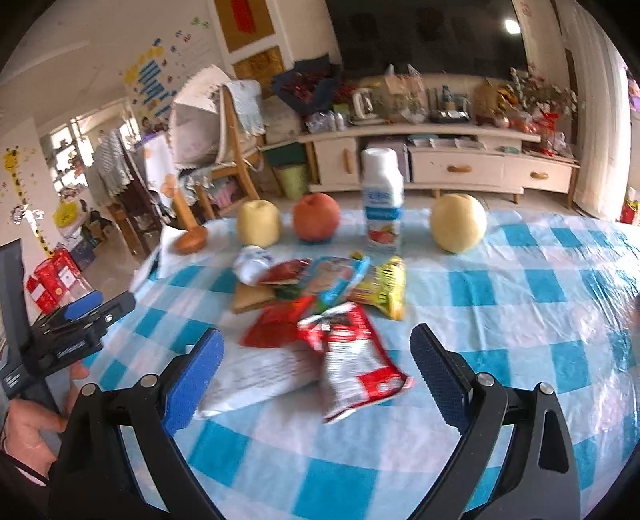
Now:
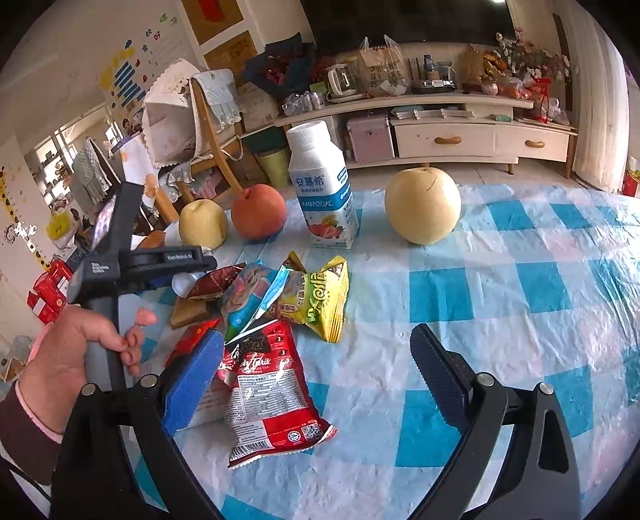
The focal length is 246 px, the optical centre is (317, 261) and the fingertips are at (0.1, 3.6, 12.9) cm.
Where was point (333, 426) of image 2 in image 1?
[411, 377]
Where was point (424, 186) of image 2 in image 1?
[461, 208]
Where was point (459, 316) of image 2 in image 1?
[487, 302]
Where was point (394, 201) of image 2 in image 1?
[437, 218]
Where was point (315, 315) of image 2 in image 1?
[385, 298]
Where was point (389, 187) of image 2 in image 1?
[434, 206]
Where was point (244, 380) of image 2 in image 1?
[335, 347]
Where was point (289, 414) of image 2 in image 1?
[376, 371]
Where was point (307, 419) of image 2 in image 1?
[391, 374]
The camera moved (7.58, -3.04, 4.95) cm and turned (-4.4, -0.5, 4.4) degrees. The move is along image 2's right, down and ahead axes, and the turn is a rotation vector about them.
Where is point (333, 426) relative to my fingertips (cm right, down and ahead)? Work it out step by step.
In image 1: (411, 377)
Lens distortion: too large to triangulate
Depth: about 13.2 cm
Right of the camera: about 1.0 cm
Down from the camera: about 10.6 cm
Offset = (right, down, depth) - fingertips = (1.0, 10.6, 13.2) - (0.1, 3.6, 12.9) = (0.9, 7.0, 0.3) cm
Would the fingertips close on that exact spot? no
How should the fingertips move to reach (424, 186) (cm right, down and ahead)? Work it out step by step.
In image 1: (461, 208)
Lens distortion: too large to triangulate
Depth: about 19.5 cm
Right of the camera: about 9.5 cm
Down from the camera: about -6.7 cm
Offset = (right, down, depth) - fingertips = (9.5, -6.7, 19.5) - (0.1, 3.6, 12.9) = (9.4, -10.3, 6.6) cm
Would the fingertips close on that exact spot? no
